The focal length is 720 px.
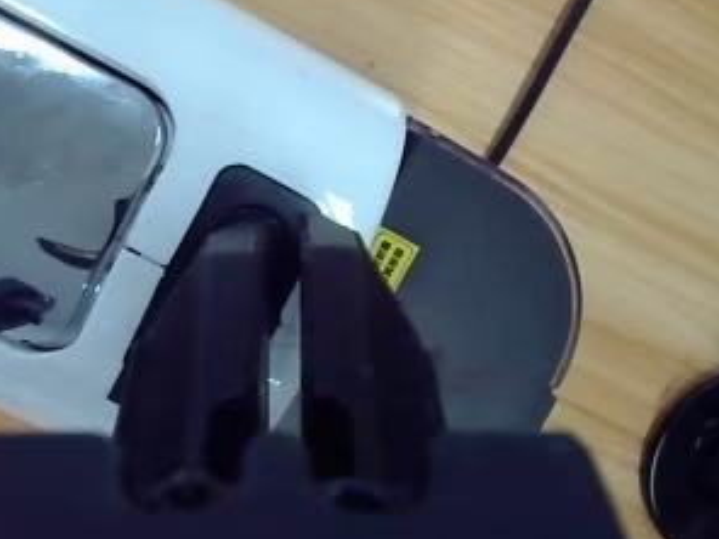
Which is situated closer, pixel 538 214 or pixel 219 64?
pixel 219 64

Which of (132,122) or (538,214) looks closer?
(132,122)

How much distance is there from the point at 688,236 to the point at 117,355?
1.088 feet

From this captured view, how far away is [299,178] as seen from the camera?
12.7cm

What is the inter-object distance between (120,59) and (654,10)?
31.5 cm

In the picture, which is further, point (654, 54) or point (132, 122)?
point (654, 54)

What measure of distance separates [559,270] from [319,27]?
19.6 cm

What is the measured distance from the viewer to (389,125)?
0.457 ft

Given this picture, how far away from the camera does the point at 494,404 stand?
19.1 cm

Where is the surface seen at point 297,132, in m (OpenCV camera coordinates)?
(-0.011, -0.024, 0.128)

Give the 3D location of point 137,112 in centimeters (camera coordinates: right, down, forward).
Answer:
(-3.7, -2.7, 11.9)

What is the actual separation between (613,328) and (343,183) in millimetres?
287

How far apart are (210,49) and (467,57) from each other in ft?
0.803

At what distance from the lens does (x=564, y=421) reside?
38.5 cm

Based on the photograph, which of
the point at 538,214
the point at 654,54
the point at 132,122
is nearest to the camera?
the point at 132,122

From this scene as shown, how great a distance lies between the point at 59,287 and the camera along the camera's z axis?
12.0 cm

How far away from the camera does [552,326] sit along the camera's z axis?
19.1 centimetres

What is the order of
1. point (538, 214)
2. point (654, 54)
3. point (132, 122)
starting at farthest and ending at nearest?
1. point (654, 54)
2. point (538, 214)
3. point (132, 122)

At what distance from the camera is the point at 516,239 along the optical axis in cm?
18.6

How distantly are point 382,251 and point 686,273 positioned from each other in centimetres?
25.8

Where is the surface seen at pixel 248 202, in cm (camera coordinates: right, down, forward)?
(-1.9, -1.2, 12.4)

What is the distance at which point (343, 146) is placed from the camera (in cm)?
13.1

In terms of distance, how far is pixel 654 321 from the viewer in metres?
0.385
